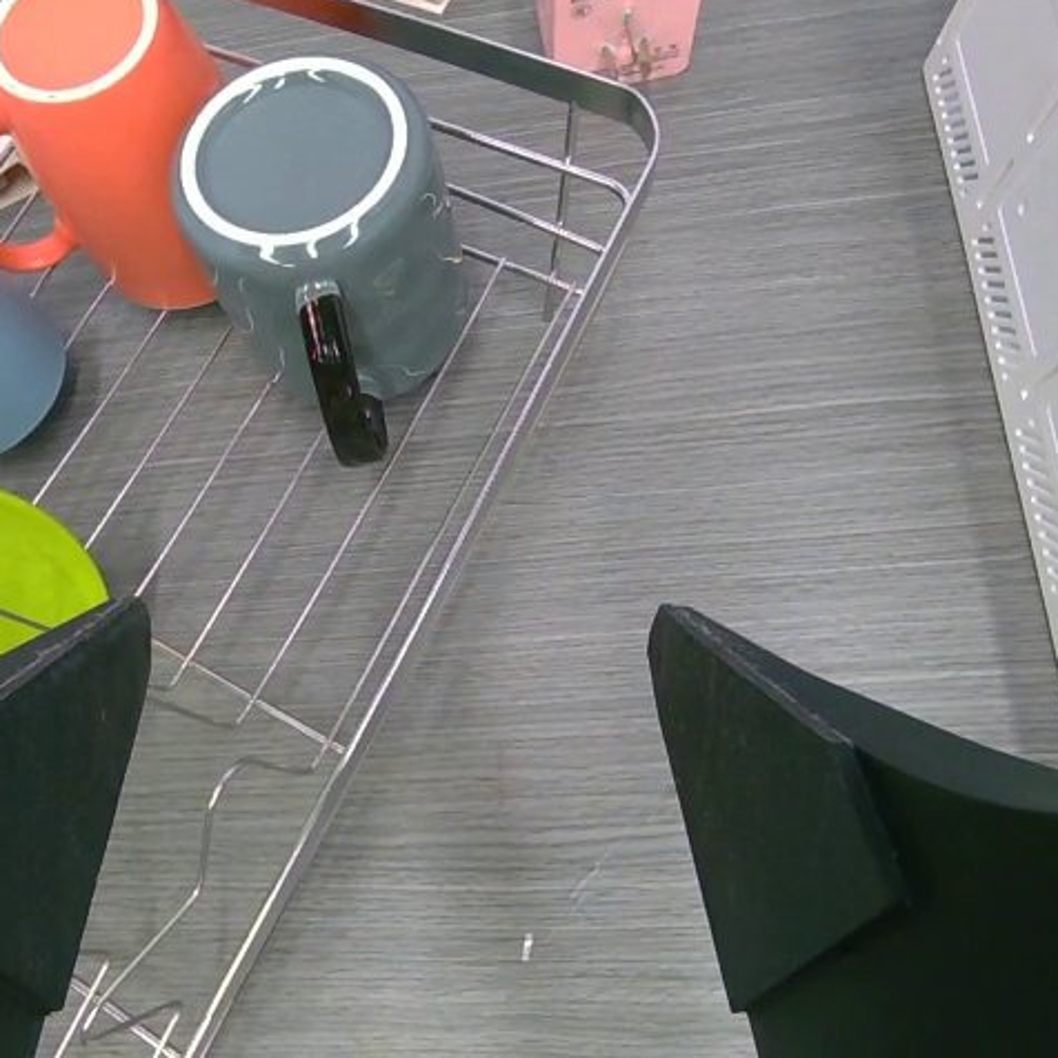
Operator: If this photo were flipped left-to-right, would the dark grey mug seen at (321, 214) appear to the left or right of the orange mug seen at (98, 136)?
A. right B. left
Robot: B. left
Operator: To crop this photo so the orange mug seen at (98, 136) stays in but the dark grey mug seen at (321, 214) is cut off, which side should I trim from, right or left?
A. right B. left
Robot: A. right
